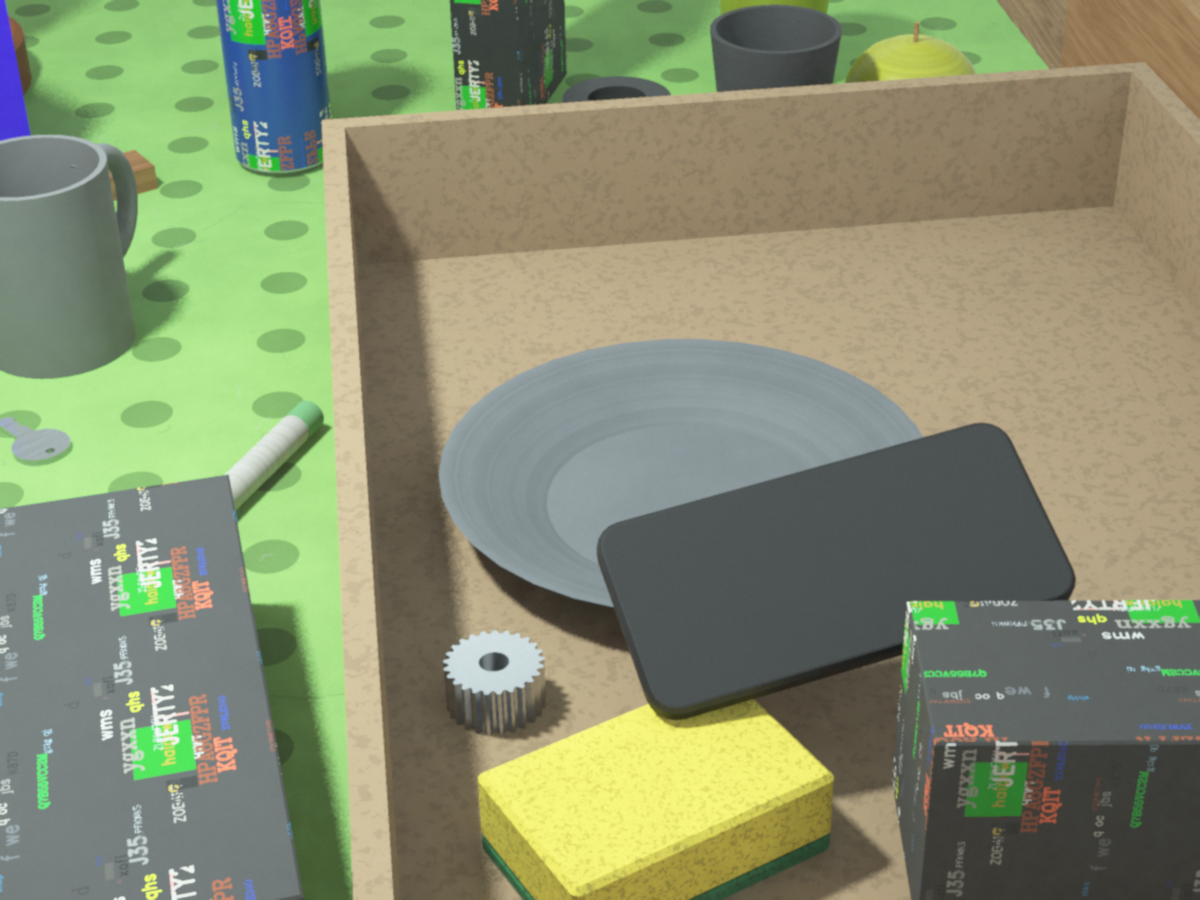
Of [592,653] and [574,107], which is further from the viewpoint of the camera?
[574,107]

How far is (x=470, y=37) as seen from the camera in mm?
1066

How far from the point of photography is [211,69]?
1.18 m

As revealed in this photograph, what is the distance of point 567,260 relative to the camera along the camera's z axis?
3.168ft

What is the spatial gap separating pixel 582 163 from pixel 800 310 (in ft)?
0.42

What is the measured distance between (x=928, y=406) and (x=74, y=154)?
39.5 cm

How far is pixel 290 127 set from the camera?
1.04 m

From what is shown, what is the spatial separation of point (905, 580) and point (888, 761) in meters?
0.06

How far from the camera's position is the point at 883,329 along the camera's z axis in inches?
35.59

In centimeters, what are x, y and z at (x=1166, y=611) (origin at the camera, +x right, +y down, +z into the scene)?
(17.2, 4.9, 60.5)

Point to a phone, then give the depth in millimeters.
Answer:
(824, 567), 653 millimeters

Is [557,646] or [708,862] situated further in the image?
[557,646]

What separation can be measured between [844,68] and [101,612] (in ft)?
2.17

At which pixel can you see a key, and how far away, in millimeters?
(36, 443), 836 millimeters

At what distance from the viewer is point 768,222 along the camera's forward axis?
3.224 feet

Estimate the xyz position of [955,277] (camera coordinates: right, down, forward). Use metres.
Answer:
(0.168, -0.082, 0.944)

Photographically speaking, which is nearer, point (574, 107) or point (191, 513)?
point (191, 513)

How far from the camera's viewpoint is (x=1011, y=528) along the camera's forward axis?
0.66 metres

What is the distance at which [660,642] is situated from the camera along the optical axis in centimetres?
63.9
